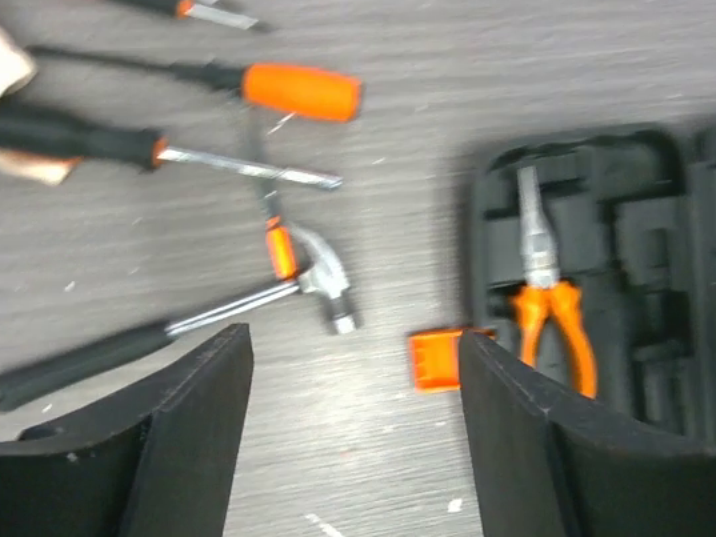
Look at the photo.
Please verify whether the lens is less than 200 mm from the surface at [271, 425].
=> No.
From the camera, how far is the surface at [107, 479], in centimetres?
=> About 6.2 cm from the camera.
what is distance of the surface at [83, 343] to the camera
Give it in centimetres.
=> 30.6 cm or so.
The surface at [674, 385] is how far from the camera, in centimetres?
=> Roughly 33.4 cm from the viewpoint.
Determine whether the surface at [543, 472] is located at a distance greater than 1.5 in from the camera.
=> Yes.
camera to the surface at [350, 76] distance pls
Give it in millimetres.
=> It's about 318 mm away.
